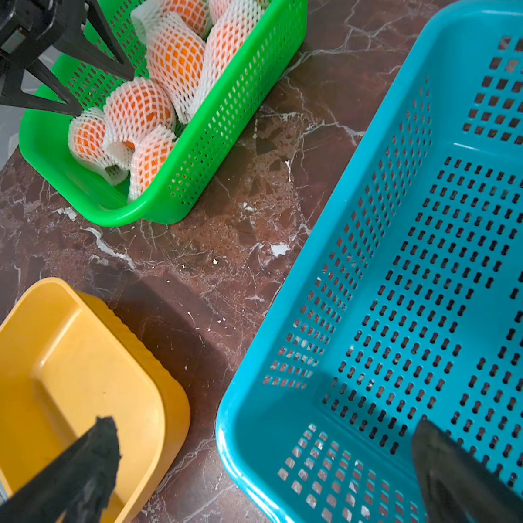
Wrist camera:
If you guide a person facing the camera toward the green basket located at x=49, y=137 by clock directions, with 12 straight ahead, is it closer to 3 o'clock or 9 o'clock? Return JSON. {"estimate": "3 o'clock"}
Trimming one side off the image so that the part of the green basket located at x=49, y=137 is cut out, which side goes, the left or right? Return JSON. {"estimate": "left"}
